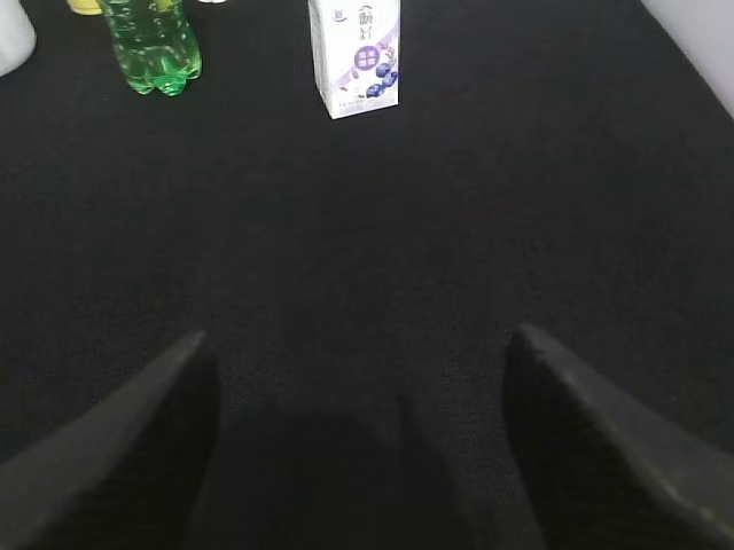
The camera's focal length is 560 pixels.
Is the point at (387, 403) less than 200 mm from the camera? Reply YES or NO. NO.
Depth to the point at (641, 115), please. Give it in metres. Maybe 0.380 m.
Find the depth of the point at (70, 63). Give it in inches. Roughly 16.7 in from the viewpoint.
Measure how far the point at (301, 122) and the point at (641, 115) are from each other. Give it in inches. I'd say 9.0 in.
